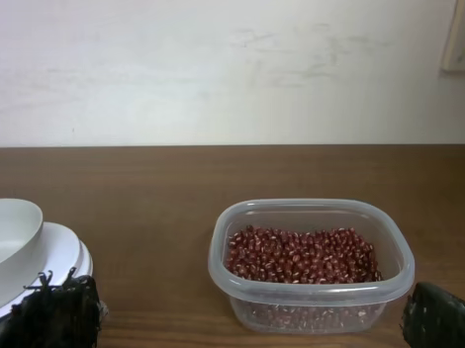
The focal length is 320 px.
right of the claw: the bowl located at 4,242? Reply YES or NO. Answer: NO
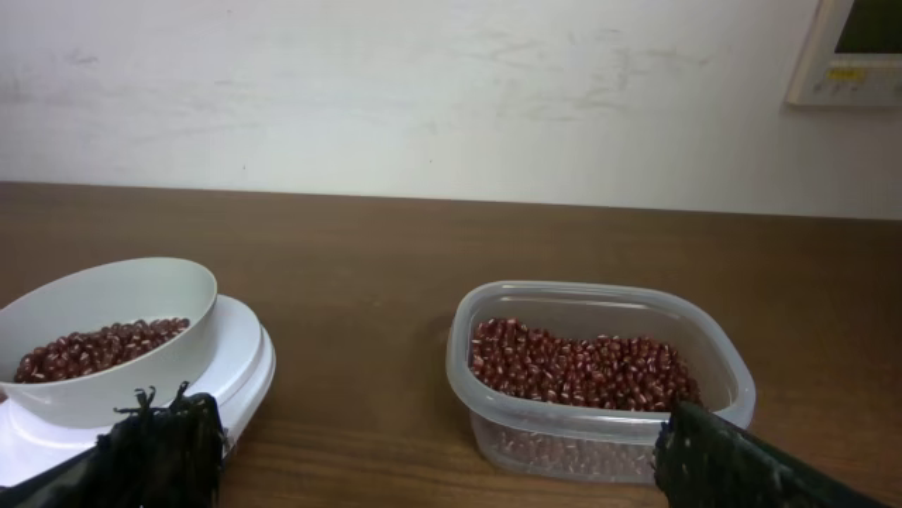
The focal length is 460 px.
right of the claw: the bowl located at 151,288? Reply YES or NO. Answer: NO
